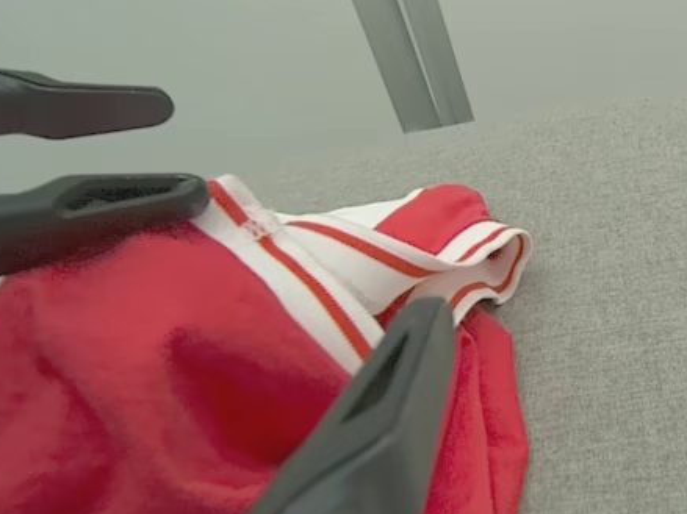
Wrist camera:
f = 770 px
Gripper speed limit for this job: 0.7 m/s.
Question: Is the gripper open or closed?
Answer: It is open.

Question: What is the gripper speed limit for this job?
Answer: The gripper speed limit is 0.7 m/s.

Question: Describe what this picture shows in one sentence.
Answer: Dark gripper fingers are over a crumpled red garment with white and red striped trim, which lies on a grey fabric surface.

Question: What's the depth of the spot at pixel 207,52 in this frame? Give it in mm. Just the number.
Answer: 808

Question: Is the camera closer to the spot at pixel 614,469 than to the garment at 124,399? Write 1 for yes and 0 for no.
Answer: 0

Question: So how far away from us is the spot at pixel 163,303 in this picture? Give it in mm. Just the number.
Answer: 180

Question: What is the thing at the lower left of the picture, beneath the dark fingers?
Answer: It is a piece of red clothing with striped trim.

